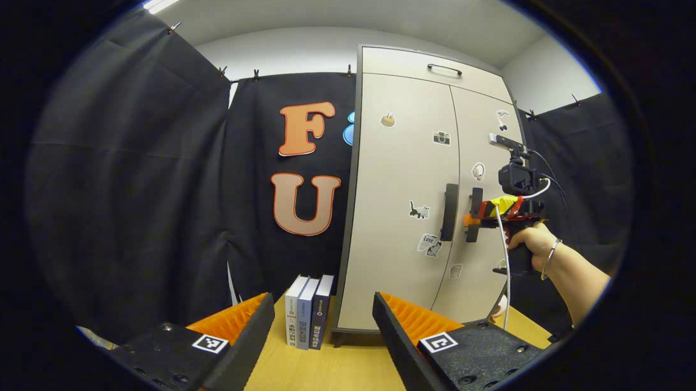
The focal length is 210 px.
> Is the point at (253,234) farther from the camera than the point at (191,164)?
Yes
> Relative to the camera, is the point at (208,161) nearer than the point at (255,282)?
Yes
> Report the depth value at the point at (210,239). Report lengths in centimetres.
81.0 centimetres
